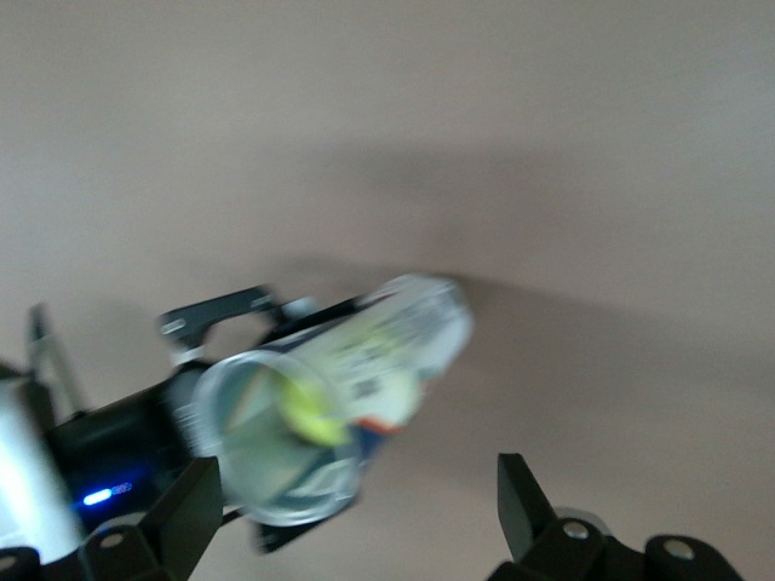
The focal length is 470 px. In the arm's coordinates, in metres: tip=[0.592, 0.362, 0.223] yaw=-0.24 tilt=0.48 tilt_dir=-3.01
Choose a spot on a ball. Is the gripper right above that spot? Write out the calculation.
Ball: at (317, 413)
Where the gripper would land: (500, 295)
Gap right in the picture: about -0.042 m
Gap up in the picture: about -0.009 m
Picture right, in the arm's axes = (cos(yaw), sin(yaw)) = (cos(-0.24), sin(-0.24)) = (0.971, -0.238)
Picture up, in the arm's axes = (-sin(yaw), cos(yaw)) = (0.238, 0.971)
Move = gap right * picture right + gap up * picture up = -0.042 * (0.971, -0.238) + (-0.009) * (0.238, 0.971) = (-0.043, 0.001) m
Target = tip + move = (0.592, 0.362) + (-0.043, 0.001) = (0.549, 0.363) m
Distance to move = sqrt((-0.043)^2 + 0.001^2) = 0.043 m
Lined up (within 0.02 m)? 0.043 >= 0.02, so no
